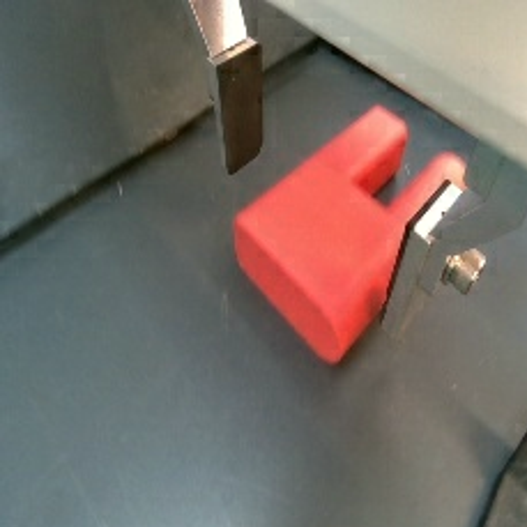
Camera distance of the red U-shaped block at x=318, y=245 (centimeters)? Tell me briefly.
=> Around 14.6 centimeters.
